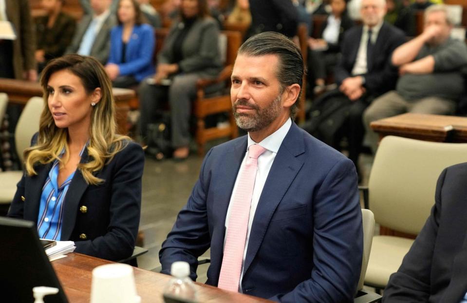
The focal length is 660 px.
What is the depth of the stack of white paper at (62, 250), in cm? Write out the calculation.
Edges: (47, 255), (74, 242)
True size ≈ 9.3 cm
Apparent size = √((74 - 47)² + (255 - 242)²) = 30 px
Depth = focal length × true size / apparent size = 660 × 9.3 / 30 = 204.6 cm
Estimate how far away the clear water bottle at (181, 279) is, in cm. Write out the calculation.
Edges: (179, 261), (179, 302)
True size ≈ 9.1 cm
Apparent size = 302 - 261 = 41 px
Depth = focal length × true size / apparent size = 660 × 9.1 / 41 = 146.5 cm
